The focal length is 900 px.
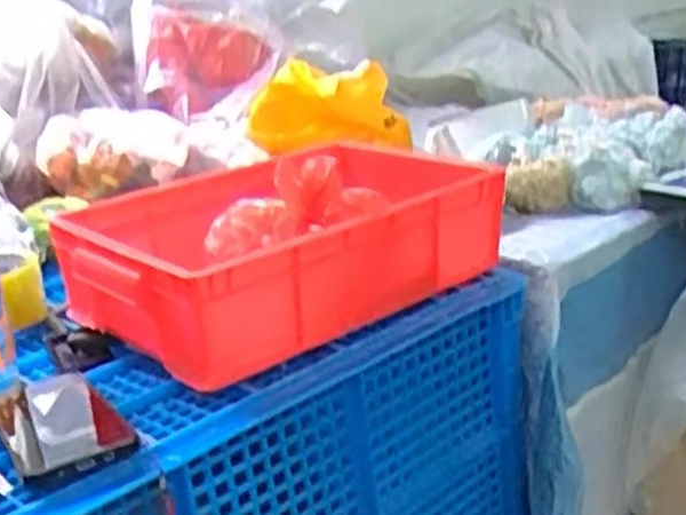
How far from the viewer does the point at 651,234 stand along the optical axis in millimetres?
1026

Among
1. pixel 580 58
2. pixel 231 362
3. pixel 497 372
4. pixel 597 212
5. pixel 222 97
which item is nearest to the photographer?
pixel 231 362

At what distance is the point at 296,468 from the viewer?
694 millimetres

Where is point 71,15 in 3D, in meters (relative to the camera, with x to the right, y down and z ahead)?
(-0.372, -0.331, 1.234)

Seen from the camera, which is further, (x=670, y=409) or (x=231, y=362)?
(x=670, y=409)

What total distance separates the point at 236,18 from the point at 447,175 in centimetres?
62.5

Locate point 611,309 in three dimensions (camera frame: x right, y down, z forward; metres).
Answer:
(0.294, 0.057, 0.996)

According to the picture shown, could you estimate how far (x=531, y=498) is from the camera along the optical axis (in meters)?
0.90

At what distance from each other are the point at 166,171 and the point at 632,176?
56.6cm

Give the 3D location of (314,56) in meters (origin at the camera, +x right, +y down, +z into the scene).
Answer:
(-0.043, -0.305, 1.377)

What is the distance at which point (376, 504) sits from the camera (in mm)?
767

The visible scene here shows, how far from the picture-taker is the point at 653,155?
105.6cm

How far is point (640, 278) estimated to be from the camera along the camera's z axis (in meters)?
1.06

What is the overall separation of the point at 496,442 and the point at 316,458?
0.781 ft

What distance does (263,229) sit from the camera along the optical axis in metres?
0.77

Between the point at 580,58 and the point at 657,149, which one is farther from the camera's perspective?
the point at 580,58

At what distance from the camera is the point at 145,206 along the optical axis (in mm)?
846

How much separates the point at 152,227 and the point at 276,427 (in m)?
0.24

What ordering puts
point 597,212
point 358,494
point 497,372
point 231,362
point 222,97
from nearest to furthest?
point 231,362, point 358,494, point 497,372, point 597,212, point 222,97

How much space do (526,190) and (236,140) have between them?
1.409ft

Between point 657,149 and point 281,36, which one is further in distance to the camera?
point 281,36

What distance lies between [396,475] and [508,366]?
162 millimetres

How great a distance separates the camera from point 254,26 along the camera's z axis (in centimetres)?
133.0
